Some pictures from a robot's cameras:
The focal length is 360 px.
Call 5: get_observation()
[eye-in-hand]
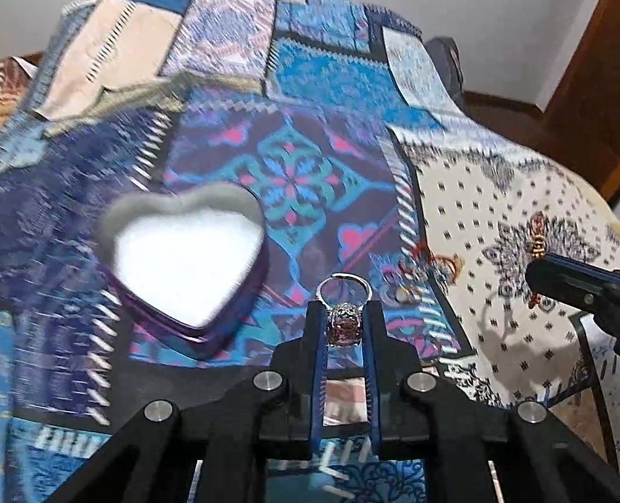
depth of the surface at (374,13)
63.4 cm

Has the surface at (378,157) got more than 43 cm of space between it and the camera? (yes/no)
no

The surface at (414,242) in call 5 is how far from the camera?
25.8 cm

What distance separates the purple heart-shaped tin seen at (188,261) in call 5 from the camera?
18.2 cm

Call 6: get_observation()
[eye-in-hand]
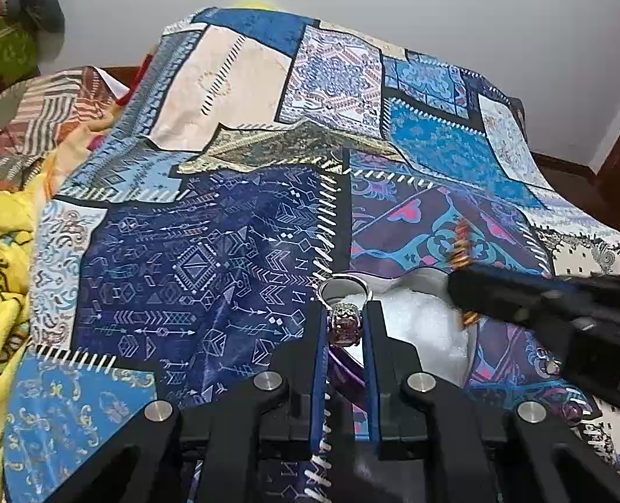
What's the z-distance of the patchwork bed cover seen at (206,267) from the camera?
22.1 cm

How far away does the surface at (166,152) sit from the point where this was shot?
37.0 cm

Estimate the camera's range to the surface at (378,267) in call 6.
24.8 cm

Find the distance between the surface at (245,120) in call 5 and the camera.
28.0 cm

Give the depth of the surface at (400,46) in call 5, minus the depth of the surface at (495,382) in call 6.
42.0 cm

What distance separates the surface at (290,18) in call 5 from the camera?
56.3 cm

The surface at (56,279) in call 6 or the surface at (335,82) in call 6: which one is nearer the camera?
the surface at (56,279) in call 6

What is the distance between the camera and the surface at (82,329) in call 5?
16.7 cm

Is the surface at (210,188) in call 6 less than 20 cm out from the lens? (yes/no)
no

